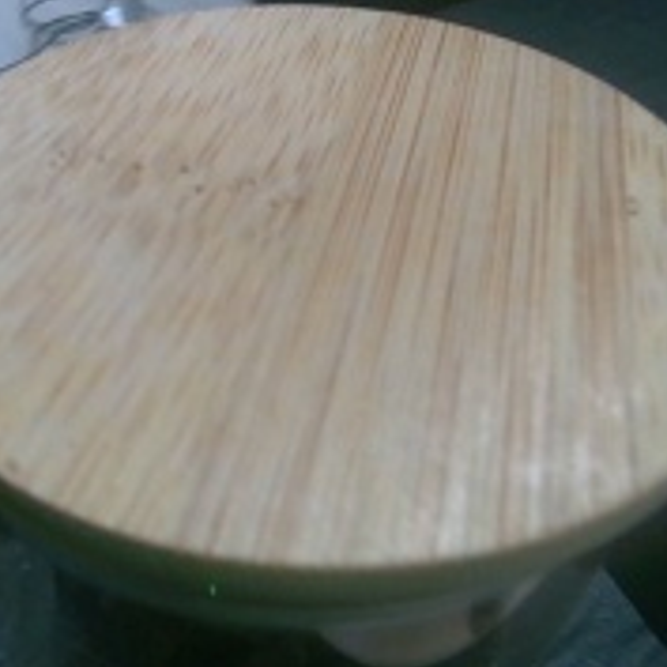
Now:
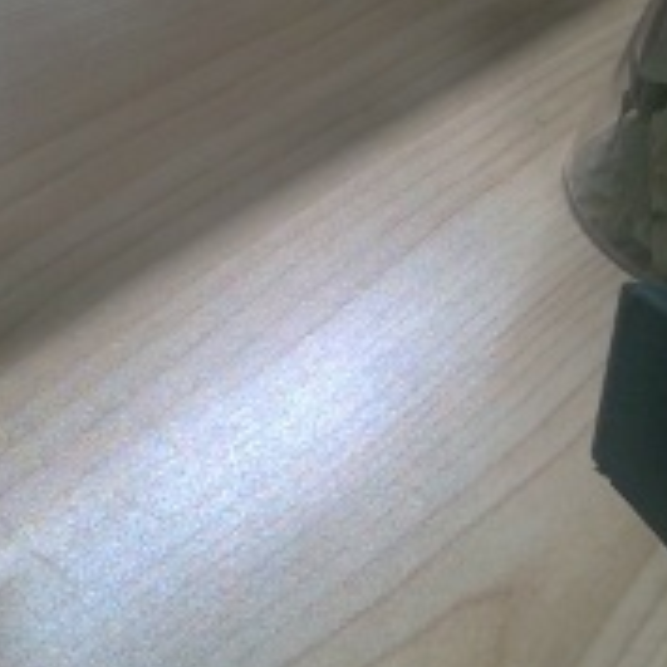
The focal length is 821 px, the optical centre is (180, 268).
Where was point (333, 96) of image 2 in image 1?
out of view
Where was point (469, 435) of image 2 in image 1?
out of view
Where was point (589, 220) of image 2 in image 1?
out of view
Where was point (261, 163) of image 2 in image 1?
out of view
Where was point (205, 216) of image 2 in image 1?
out of view
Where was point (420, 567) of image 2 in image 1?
out of view
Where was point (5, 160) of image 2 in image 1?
out of view
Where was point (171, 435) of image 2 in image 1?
out of view
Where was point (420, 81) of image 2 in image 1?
out of view
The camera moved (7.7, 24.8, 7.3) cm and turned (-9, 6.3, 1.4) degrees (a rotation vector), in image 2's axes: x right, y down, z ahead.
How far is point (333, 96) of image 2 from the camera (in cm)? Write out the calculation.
Match in image 1: out of view, so can't triangulate
Depth by eye ≈ 20.4 cm
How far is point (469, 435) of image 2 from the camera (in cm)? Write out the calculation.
Match in image 1: out of view, so can't triangulate
Depth by eye ≈ 14.6 cm
